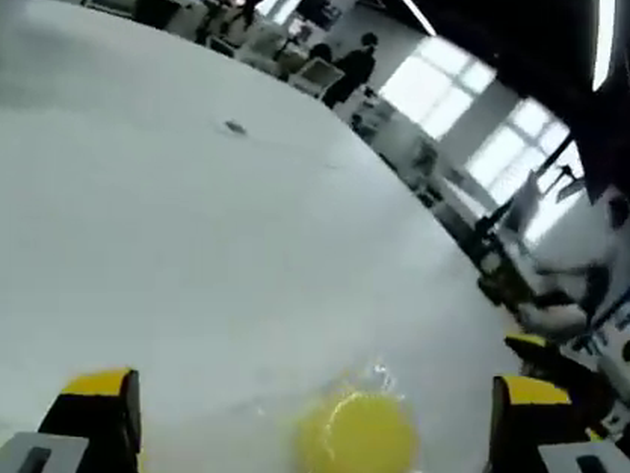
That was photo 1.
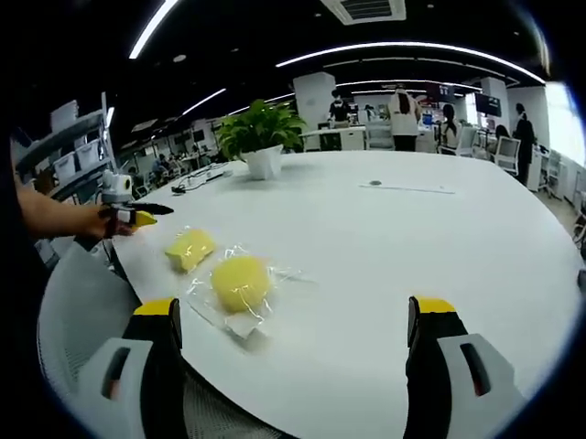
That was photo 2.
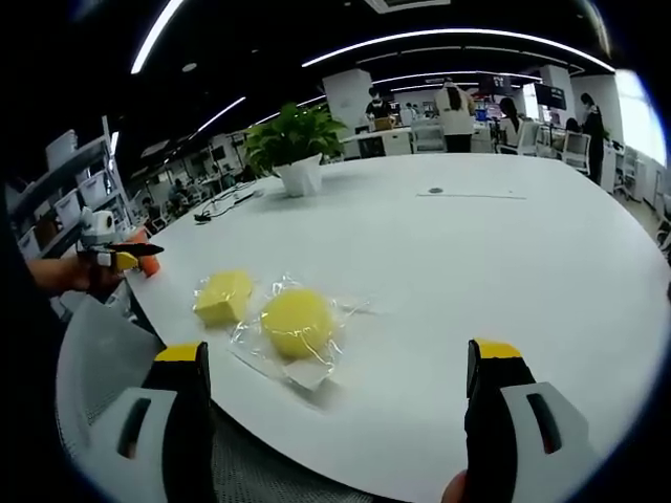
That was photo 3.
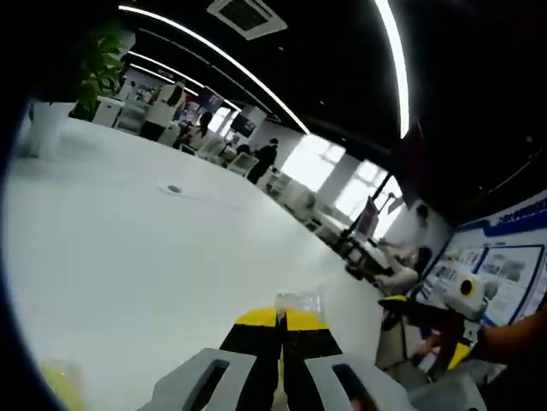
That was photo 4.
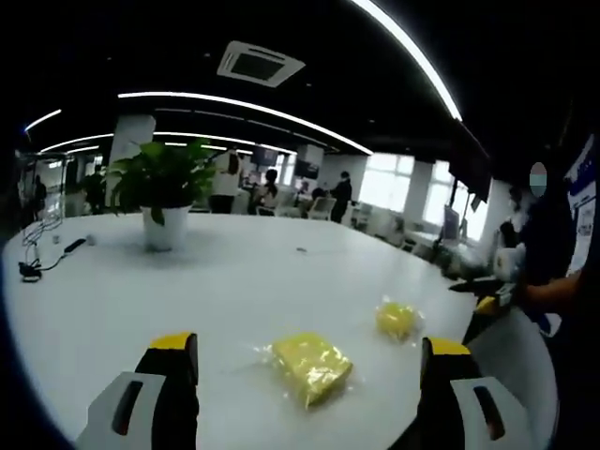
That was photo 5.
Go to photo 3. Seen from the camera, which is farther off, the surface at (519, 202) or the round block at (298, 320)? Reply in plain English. I think the surface at (519, 202).
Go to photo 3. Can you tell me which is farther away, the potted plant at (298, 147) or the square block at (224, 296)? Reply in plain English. The potted plant.
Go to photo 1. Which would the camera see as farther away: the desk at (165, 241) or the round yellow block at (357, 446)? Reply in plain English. It would be the desk.
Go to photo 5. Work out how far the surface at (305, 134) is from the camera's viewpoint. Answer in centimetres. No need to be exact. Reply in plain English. Estimated at 528 centimetres.
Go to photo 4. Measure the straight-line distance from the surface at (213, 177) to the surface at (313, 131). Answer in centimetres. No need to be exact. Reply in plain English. They're about 535 centimetres apart.
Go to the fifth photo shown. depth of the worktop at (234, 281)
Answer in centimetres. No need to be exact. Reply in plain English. The camera is 42 centimetres from the worktop at (234, 281).
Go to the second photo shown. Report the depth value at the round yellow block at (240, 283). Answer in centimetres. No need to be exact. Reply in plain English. 23 centimetres, roughly.
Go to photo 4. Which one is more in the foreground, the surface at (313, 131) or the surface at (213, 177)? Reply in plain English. The surface at (213, 177) is the nearer one.
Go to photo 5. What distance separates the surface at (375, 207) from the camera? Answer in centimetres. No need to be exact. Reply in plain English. Somewhere near 507 centimetres.
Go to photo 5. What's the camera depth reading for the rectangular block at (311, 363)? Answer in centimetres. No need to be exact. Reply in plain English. I'd say 20 centimetres.
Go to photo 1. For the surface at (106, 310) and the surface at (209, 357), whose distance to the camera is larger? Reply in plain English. The surface at (209, 357) is the farther one.
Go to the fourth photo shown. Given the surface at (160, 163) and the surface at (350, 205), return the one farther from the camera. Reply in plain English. That's the surface at (350, 205).
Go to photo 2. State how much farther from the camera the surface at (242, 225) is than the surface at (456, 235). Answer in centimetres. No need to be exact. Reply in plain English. It's 20 centimetres deeper.
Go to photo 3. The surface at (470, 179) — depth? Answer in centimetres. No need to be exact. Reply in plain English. It's about 55 centimetres away.
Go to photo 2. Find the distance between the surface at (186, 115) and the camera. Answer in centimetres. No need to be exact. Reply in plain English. 494 centimetres or so.
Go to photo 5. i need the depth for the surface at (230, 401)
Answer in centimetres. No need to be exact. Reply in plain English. About 16 centimetres from the camera.
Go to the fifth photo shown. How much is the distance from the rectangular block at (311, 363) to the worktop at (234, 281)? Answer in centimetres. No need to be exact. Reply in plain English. I get 28 centimetres.
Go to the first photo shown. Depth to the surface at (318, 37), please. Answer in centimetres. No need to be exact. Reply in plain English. Roughly 329 centimetres from the viewpoint.
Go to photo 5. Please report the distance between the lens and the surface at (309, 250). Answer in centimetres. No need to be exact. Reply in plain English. Close to 74 centimetres.
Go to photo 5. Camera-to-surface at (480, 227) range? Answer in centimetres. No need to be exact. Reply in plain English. 306 centimetres from the camera.
